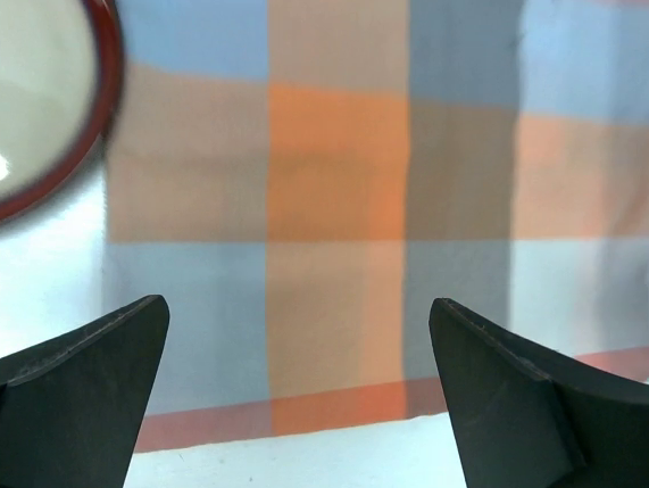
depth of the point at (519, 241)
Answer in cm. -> 38.3 cm from the camera.
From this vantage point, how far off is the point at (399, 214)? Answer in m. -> Approximately 0.337 m.
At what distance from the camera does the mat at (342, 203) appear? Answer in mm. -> 320 mm from the camera.
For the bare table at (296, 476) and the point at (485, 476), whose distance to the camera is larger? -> The bare table at (296, 476), it's more distant.
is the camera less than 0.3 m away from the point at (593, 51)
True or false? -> false
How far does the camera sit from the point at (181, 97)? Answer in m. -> 0.276 m from the camera.
